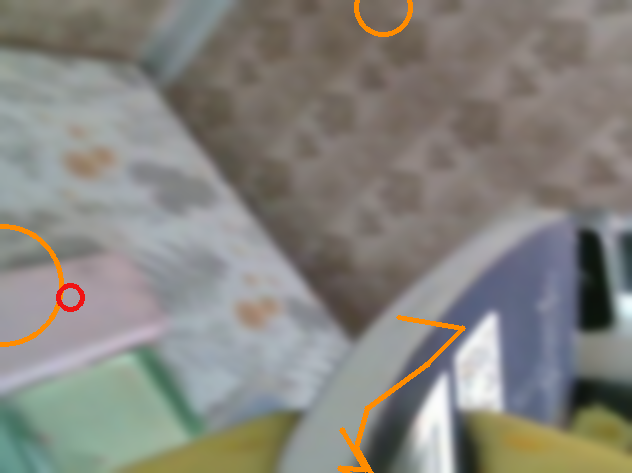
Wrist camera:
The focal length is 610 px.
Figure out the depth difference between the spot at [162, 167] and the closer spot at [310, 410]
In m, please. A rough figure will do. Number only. 0.68
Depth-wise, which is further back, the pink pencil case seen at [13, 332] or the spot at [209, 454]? pink pencil case seen at [13, 332]
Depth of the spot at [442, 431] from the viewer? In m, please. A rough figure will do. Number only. 0.10
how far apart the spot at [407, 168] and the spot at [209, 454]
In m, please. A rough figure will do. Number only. 0.74
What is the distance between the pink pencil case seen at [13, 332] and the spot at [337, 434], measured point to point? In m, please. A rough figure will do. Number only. 0.44
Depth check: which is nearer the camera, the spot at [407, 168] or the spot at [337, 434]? spot at [337, 434]
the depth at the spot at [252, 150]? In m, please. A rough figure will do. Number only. 0.91
